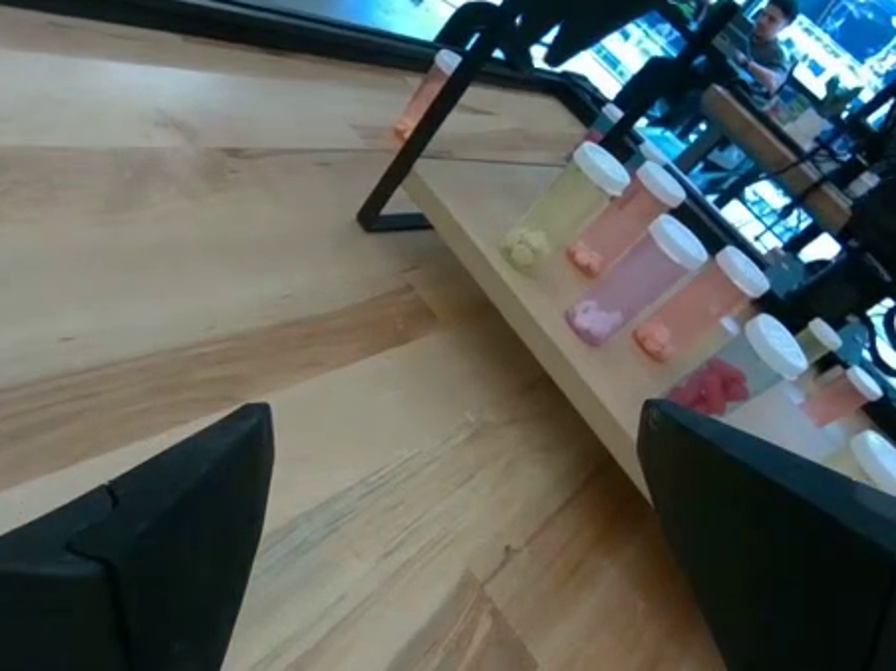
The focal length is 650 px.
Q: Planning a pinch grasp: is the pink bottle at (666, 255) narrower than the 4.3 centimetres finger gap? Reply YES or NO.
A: YES
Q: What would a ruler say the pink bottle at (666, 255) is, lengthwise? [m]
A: Around 0.065 metres, longest side.
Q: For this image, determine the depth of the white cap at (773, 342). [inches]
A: The camera is 9.7 inches from the white cap at (773, 342).
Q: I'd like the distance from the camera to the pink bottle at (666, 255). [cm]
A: 26.3 centimetres, roughly.
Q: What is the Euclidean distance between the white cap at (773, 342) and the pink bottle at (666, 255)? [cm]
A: They're about 5.2 centimetres apart.
